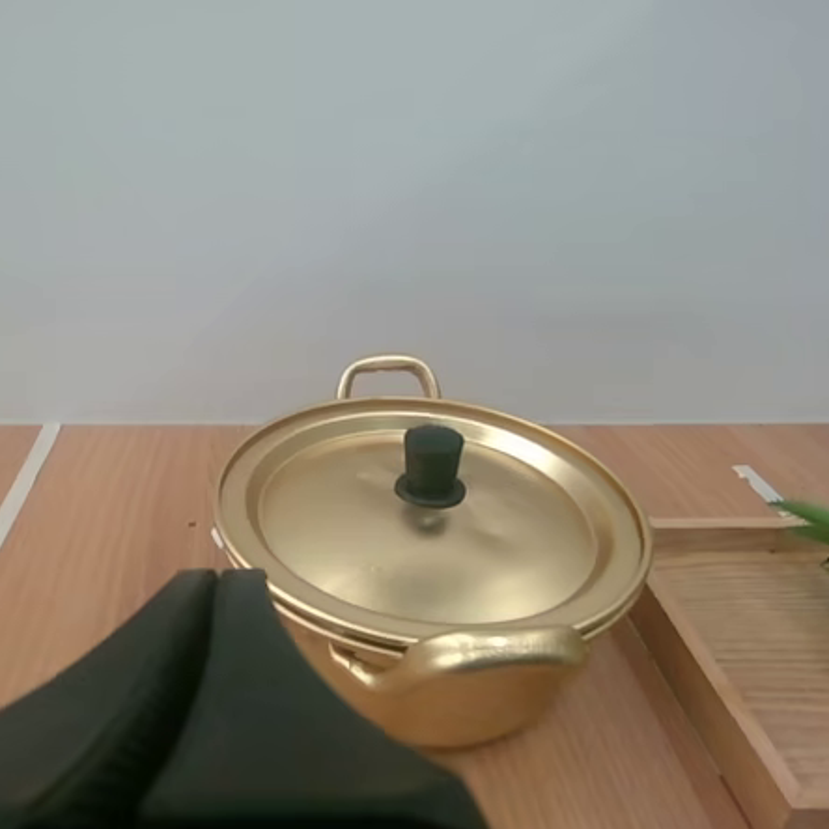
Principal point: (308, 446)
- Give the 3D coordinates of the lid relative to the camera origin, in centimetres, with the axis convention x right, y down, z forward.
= [3.5, 2.9, 27.8]
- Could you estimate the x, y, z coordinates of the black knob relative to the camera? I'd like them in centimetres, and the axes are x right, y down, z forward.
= [4.7, 1.5, 28.3]
